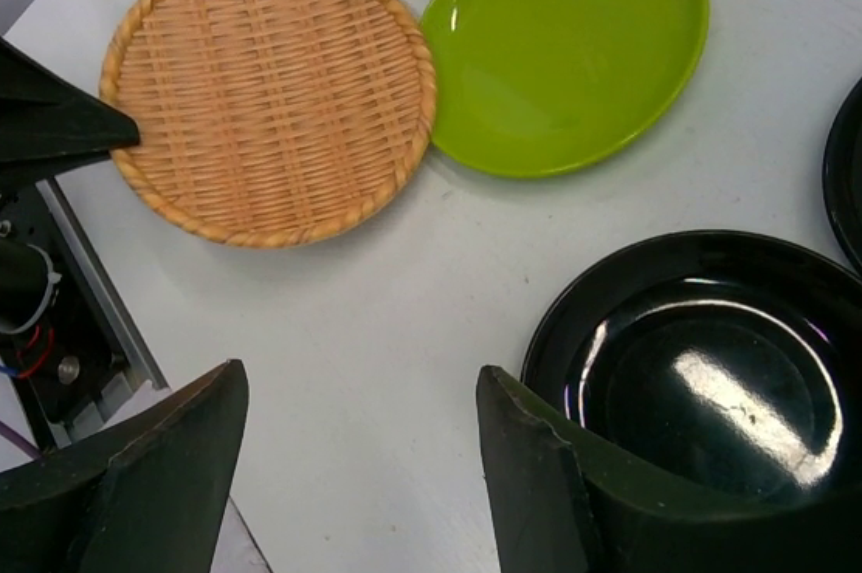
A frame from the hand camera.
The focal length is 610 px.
(1) Which of the black plate at column 718, row 352 and the green plate at column 566, row 34 is closer to the fingertips of the robot arm?
Solution: closer: the black plate
(2) Compared with the jaws, is the wicker plate at column 270, row 70 on the left or the right?
Solution: Pretty sure it's left.
(3) What's the remaining forward stroke to the wicker plate at column 270, row 70? No need to be exact.
Solution: 23 cm.
